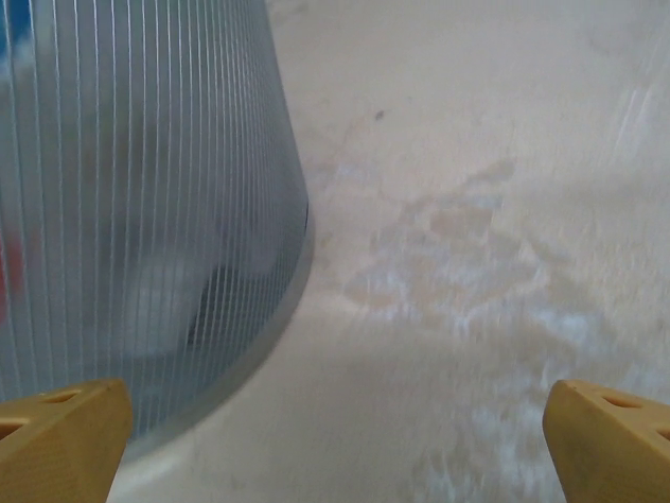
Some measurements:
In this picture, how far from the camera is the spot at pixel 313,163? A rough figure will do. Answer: Maybe 25 centimetres.
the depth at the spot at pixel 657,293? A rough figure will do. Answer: Looks like 16 centimetres.
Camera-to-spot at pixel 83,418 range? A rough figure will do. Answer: That's 8 centimetres.
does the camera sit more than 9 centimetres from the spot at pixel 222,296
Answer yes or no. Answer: yes
